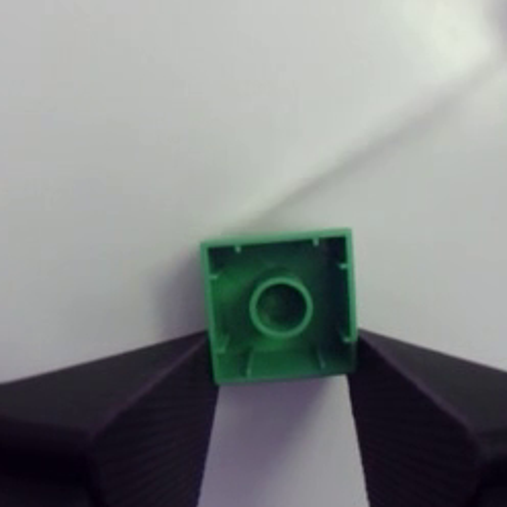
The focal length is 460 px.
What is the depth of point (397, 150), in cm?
12.1
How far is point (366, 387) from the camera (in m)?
0.088
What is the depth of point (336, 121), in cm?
12.0
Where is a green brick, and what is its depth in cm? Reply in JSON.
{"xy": [277, 279], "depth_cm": 9.5}
